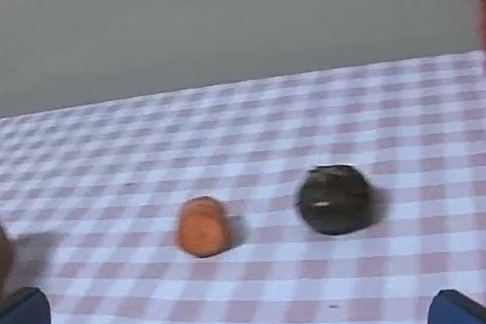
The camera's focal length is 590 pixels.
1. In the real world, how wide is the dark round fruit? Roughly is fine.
40mm.
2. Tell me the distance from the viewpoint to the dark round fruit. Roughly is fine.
297mm.
